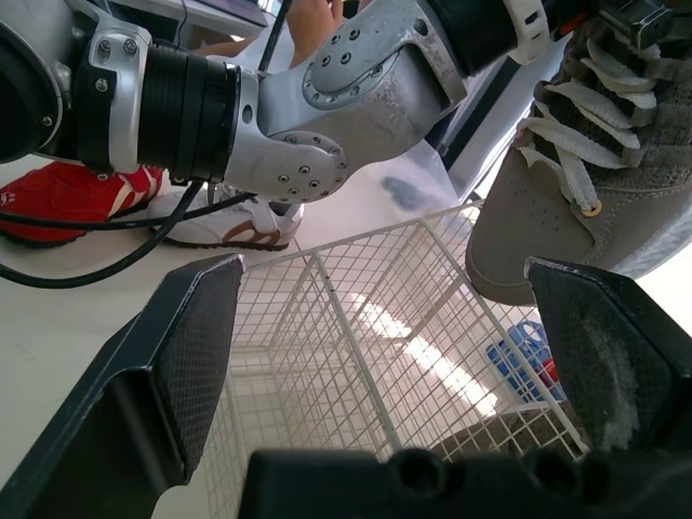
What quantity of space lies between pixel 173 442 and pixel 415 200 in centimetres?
65.7

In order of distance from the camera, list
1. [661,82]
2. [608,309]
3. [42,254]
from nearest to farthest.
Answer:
1. [608,309]
2. [661,82]
3. [42,254]

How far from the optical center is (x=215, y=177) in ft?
0.665

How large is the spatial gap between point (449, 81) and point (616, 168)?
7.9 centimetres

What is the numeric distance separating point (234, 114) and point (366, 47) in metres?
0.065

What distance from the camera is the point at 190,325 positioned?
6.9 centimetres

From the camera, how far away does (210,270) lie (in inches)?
3.18

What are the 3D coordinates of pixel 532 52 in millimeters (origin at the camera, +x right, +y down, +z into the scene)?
(81, -91, 181)

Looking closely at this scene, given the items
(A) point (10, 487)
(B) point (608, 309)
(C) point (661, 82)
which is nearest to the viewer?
(A) point (10, 487)

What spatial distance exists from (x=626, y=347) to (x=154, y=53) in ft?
0.645

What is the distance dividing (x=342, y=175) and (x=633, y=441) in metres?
0.174

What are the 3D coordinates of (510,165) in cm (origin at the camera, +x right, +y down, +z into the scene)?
(8.6, -5.0, 21.9)

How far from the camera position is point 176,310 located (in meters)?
0.067

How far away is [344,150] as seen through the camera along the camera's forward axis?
20.3cm

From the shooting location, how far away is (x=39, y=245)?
0.341m

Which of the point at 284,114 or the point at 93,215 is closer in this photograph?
the point at 284,114

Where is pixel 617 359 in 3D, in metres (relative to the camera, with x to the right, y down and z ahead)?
(0.045, 0.016, 0.068)

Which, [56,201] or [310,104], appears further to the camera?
[56,201]

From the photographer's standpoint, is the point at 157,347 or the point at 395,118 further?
the point at 395,118

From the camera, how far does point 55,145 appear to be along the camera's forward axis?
17.4 cm

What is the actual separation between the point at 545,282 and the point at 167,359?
79 mm

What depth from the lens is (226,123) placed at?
187 mm

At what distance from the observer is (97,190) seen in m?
0.367
